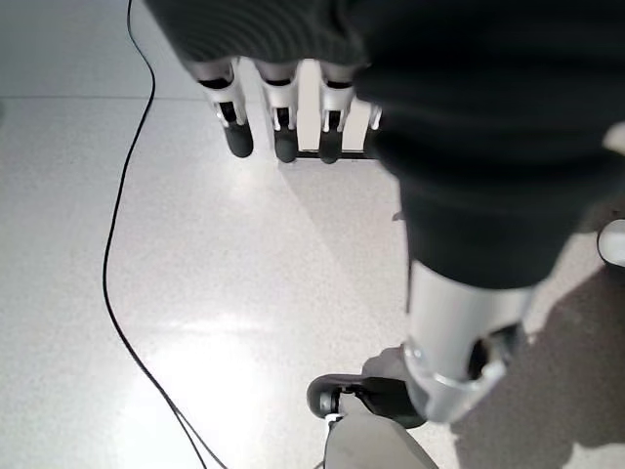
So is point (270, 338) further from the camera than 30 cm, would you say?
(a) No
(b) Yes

(b) Yes

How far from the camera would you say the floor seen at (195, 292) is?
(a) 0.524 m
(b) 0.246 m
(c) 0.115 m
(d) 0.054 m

(a) 0.524 m

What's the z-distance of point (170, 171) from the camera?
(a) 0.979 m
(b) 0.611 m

(b) 0.611 m

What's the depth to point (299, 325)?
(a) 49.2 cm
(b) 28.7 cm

(a) 49.2 cm

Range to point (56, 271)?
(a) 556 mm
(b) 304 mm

(a) 556 mm

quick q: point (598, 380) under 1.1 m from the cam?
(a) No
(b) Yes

(b) Yes

